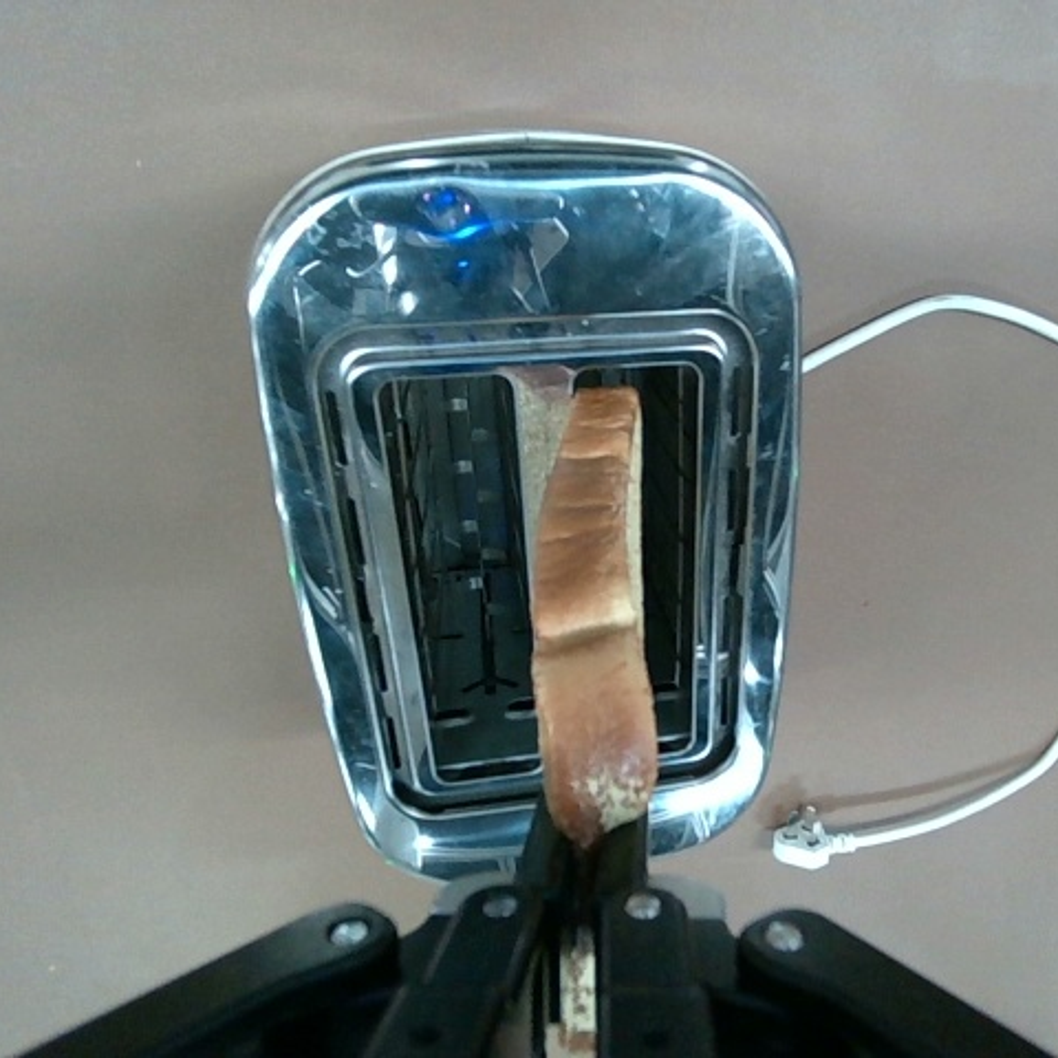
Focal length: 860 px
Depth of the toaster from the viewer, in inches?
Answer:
8.5 inches
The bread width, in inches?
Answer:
0.7 inches
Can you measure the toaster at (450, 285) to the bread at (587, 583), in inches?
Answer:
4.2 inches
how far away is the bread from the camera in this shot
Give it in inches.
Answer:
5.9 inches
